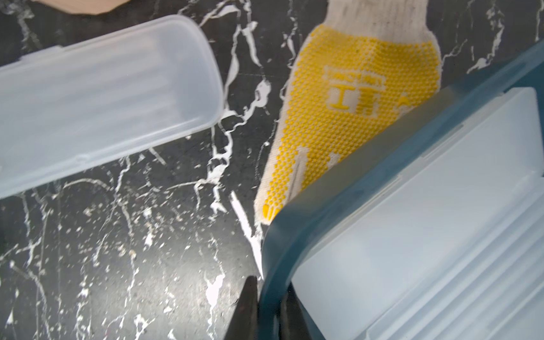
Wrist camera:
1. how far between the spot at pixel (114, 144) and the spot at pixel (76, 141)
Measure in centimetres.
~2.6 centimetres
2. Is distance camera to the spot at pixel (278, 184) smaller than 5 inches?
no
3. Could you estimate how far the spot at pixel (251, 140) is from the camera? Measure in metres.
~0.178 metres
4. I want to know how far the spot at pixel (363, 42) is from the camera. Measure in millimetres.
~173 millimetres
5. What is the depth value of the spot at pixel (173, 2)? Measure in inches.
~6.3 inches
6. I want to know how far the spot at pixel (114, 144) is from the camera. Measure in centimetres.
~16.2 centimetres
